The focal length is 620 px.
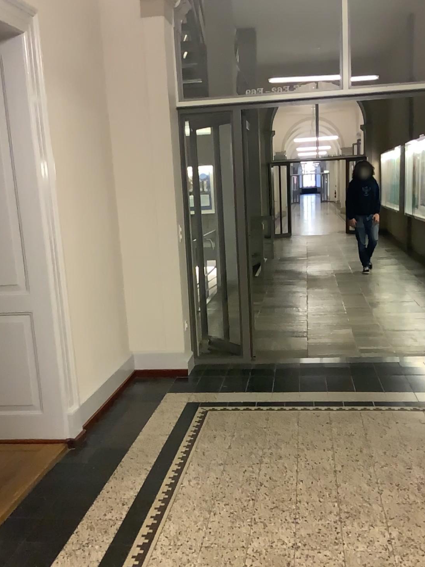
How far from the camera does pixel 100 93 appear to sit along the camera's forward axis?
4.76 metres

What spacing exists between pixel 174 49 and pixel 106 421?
2.82m

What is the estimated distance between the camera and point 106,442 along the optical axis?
12.4 feet

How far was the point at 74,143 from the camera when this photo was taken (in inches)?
162

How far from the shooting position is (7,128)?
138 inches

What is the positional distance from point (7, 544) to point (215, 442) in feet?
4.53

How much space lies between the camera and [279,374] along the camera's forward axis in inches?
191

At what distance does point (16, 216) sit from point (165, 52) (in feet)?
6.41

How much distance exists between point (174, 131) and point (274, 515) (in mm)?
3109

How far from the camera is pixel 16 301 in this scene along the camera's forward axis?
3.66 m

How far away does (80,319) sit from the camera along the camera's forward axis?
4111 mm

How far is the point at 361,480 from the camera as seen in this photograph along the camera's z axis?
3113 mm

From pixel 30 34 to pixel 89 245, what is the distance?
1.44 metres

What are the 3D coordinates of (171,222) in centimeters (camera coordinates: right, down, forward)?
(-33, -48, 497)

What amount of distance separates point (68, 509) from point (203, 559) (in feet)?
2.63

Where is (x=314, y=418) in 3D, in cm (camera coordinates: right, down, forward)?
(66, 88, 400)

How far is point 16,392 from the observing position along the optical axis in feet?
12.4

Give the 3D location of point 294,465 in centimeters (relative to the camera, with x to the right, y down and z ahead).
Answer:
(44, 99, 333)
